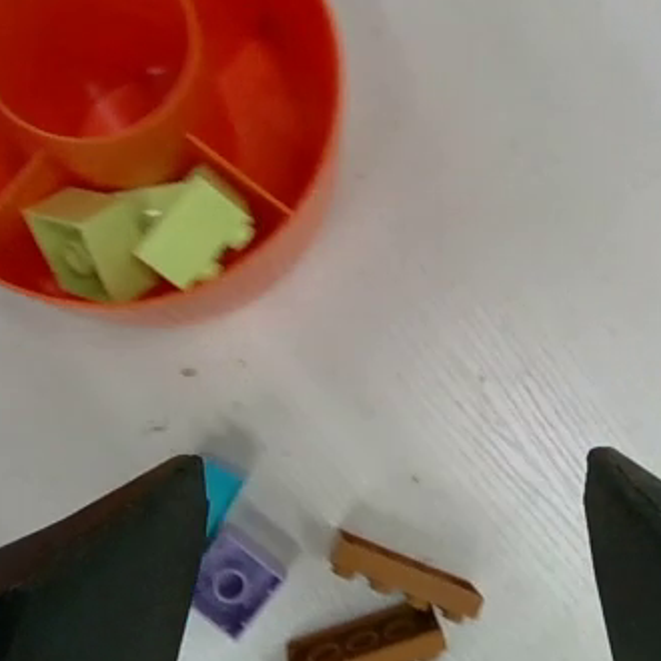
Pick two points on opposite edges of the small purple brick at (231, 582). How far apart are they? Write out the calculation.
Physical size ~ 3.4 cm
Edges: (205, 616), (260, 545)
Size in pixels = sqrt((260 - 205)**2 + (616 - 545)**2) = 90 px
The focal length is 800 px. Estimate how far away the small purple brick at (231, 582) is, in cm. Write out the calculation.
Distance = focal length * physical size / size in pixels = 800 * 3.4 / 90 = 30.2 cm
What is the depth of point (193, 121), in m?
0.25
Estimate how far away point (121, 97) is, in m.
0.32
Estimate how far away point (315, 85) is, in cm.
28.9
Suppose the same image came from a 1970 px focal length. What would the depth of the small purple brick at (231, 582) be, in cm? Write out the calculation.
Distance = focal length * physical size / size in pixels = 1970 * 3.4 / 90 = 74.4 cm
